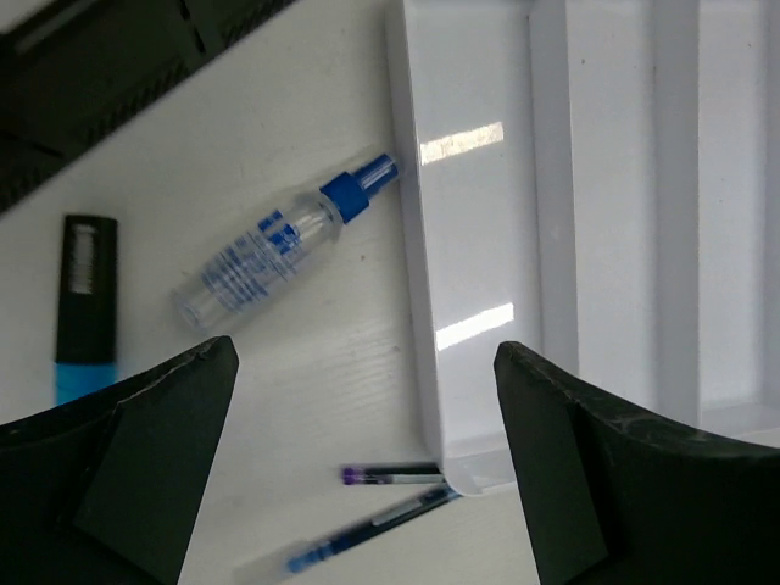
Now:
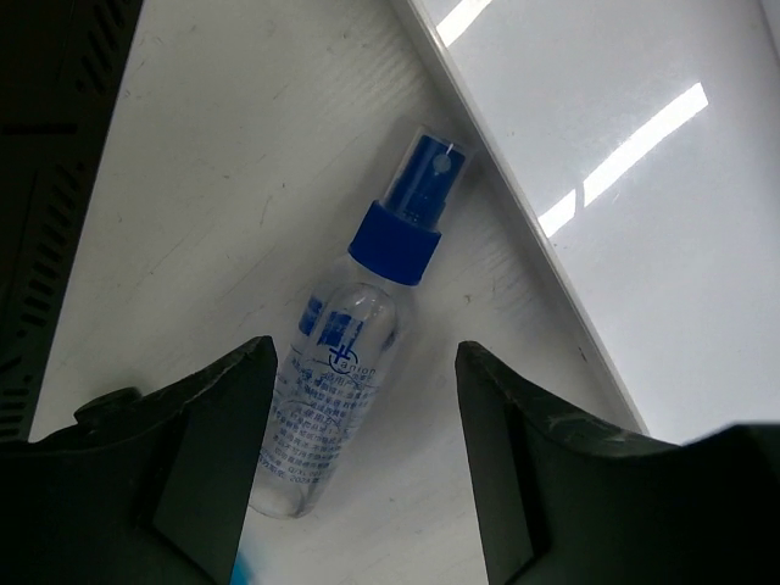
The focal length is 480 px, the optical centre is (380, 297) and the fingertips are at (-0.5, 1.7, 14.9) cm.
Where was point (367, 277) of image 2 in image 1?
[326, 201]
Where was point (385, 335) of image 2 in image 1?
[312, 246]
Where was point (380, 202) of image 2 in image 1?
[349, 173]
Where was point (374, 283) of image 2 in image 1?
[329, 206]
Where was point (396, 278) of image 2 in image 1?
[340, 211]
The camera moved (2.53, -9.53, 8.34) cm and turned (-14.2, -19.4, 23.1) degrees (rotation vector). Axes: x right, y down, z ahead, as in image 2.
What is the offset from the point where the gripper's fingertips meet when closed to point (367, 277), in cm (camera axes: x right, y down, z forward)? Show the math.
Match in image 1: (326, 201)
Lens distortion: small
With the camera's turn undone = (326, 201) rotated by (14.2, 19.4, -23.1) degrees = (427, 68)
Parallax in y = 68 - 277 = -209 px
Pixels from centre = 68 - 297 = -229 px
Depth = (focal length × move down - pixels from centre × move ahead) / parallax = (480 × (-9.53) - (-229) × 8.34) / (-209) = (-4574.4 - (-1909.86)) / (-209) = -2664.54 / (-209) = 12.7 cm
Right of the camera = (x - centre x) × depth / focal length = (367 - 380) × 12.7 / 480 = -0.3 cm
Down from the camera = (y - centre y) × depth / focal length = (277 - 297) × 12.7 / 480 = -0.5 cm
From the fingertips = (right, down, depth) - fingertips = (-0.3, -0.5, 12.7) - (-0.5, 1.7, 14.9) = (0.2, -2.2, -2.2) cm
Is that point where the fingertips would close? no
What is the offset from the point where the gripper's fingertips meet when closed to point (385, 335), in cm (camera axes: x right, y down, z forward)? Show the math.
Match in image 1: (312, 246)
Lens distortion: small
With the camera's turn undone = (312, 246) rotated by (14.2, 19.4, -23.1) degrees = (433, 121)
Parallax in y = 121 - 335 = -214 px
Pixels from centre = 121 - 297 = -176 px
Depth = (focal length × move down - pixels from centre × move ahead) / parallax = (480 × (-9.53) - (-176) × 8.34) / (-214) = (-4574.4 - (-1467.84)) / (-214) = -3106.56 / (-214) = 14.5 cm
Right of the camera = (x - centre x) × depth / focal length = (385 - 380) × 14.5 / 480 = 0.2 cm
Down from the camera = (y - centre y) × depth / focal length = (335 - 297) × 14.5 / 480 = 1.1 cm
From the fingertips = (right, down, depth) - fingertips = (0.2, 1.1, 14.5) - (-0.5, 1.7, 14.9) = (0.7, -0.6, -0.4) cm
Is that point where the fingertips would close? yes
